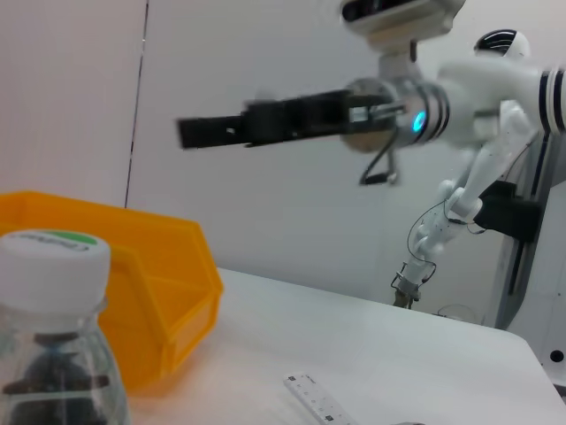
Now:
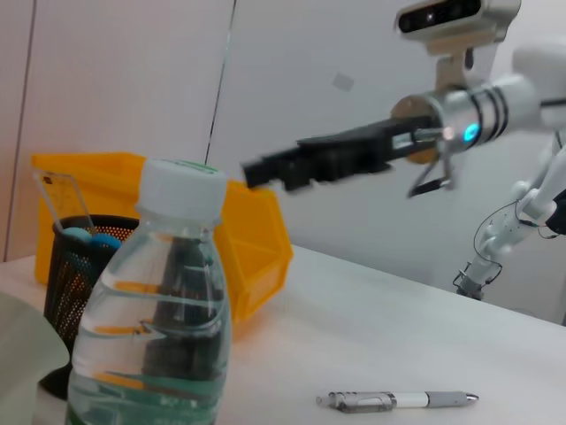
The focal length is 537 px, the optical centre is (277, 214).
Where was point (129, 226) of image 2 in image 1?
hidden
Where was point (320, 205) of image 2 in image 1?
[252, 226]
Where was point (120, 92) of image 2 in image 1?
[20, 123]
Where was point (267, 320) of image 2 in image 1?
[199, 364]
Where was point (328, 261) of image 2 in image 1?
[264, 284]
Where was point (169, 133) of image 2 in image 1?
[82, 161]
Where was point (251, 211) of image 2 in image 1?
[174, 245]
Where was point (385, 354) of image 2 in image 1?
[327, 387]
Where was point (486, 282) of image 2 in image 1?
[423, 281]
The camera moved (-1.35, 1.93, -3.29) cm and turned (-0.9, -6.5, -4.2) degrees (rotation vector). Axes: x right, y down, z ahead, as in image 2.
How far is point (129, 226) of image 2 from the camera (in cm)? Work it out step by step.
Match in image 1: hidden, so can't triangulate
Estimated depth ~ 39.5 cm
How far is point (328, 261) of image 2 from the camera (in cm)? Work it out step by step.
Match in image 1: (264, 284)
Lens distortion: small
Without the rotation = (264, 284) rotated by (0.9, 6.5, 4.2) degrees = (320, 277)
Shift in y = 277 - 261 = 16 px
Pixels from centre = 277 - 214 = 63 px
Depth = (focal length * move down - pixels from centre * move ahead) / shift = (537 * 1.93 - 63 * (-3.29)) / 16 = (1036.41 - (-207.27)) / 16 = 1243.68 / 16 = 77.7 cm
